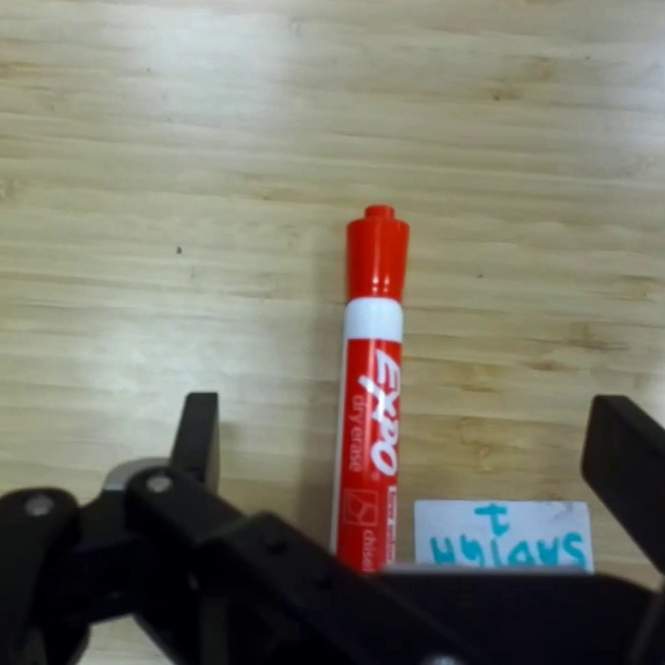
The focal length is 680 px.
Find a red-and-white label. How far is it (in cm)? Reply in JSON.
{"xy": [368, 490], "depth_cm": 17.4}
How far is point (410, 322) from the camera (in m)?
0.201
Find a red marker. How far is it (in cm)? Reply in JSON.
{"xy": [376, 234], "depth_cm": 18.7}
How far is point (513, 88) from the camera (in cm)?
21.2
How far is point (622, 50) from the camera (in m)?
0.214
